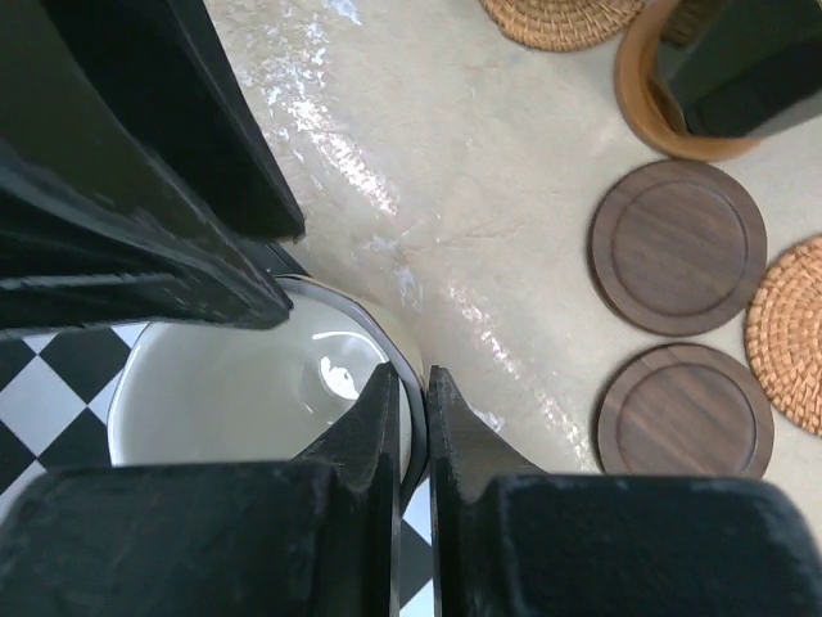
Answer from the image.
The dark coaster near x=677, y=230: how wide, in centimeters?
8.9 cm
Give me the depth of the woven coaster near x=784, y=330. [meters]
0.253 m
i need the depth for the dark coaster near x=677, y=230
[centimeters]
25.4 cm
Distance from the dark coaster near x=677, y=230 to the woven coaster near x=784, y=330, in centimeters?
7.4 cm
